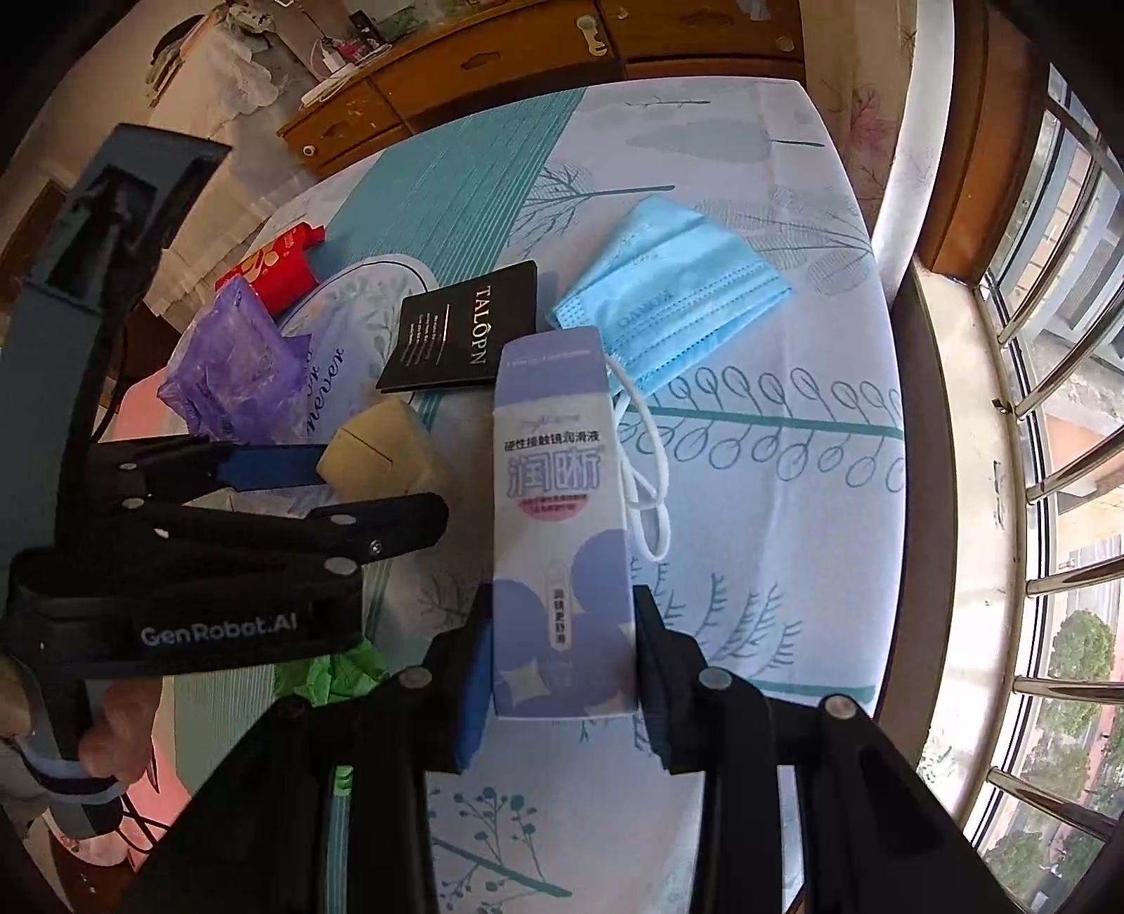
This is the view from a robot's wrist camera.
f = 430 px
* **distance from camera to the lilac box seen at <563, 588>:** 10.1 centimeters
* **the lilac box seen at <563, 588> aperture needed:** 3.3 centimeters
